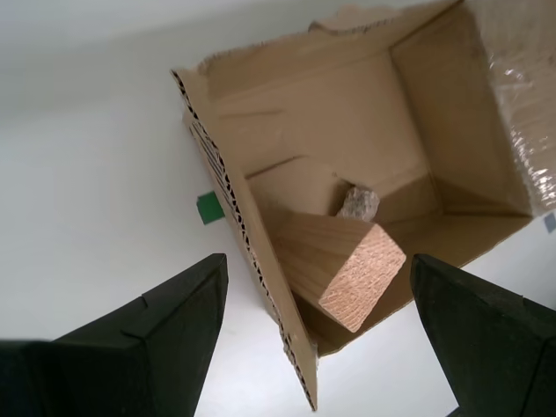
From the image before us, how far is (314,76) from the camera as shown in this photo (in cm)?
33.7

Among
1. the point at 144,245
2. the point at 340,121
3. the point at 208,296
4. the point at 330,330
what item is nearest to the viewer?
the point at 208,296

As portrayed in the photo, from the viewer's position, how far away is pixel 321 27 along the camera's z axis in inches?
8.82

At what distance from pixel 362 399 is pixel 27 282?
13.11 inches

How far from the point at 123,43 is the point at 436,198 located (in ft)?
1.136

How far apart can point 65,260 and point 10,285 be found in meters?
0.038

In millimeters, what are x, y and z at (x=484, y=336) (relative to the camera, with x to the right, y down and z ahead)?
(43, 27, 71)

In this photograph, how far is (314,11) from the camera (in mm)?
346

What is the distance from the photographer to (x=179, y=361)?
7.2 cm

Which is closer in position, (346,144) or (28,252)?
(28,252)

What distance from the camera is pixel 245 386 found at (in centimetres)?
31.9

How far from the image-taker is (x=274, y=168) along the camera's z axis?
0.320 m

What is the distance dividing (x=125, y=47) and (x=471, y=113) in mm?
305

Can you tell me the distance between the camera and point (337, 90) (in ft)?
1.134

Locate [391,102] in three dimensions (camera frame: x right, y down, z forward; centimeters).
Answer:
(12.1, -11.3, 36.6)

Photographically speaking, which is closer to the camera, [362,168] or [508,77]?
[508,77]

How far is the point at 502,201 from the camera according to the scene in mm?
316

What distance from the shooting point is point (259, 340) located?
12.72 inches

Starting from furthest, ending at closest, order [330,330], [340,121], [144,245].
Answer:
[340,121] → [144,245] → [330,330]

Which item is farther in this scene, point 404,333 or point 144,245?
point 404,333

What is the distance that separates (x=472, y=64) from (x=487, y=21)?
3.3 cm

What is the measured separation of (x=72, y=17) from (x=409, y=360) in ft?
1.510

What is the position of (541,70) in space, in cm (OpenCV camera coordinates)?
(20.5, -10.7, 26.2)
